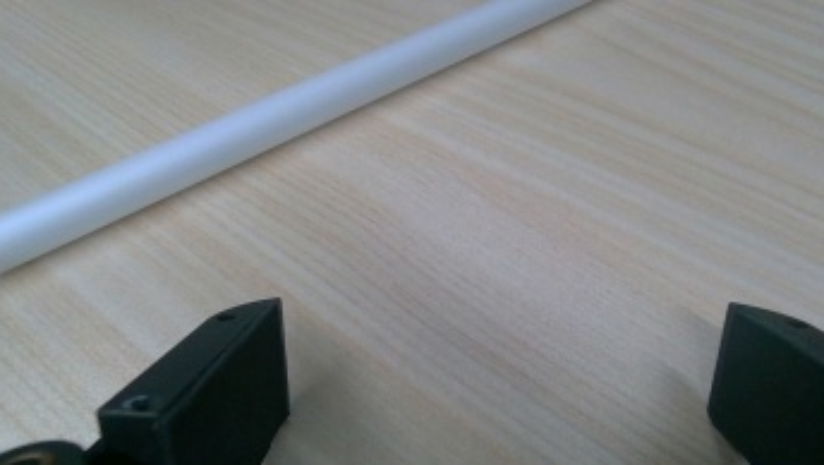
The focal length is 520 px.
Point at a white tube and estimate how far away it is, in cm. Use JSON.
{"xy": [65, 214], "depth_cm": 11.5}
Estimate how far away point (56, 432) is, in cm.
9.8
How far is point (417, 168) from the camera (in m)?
0.130
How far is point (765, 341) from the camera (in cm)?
7.5
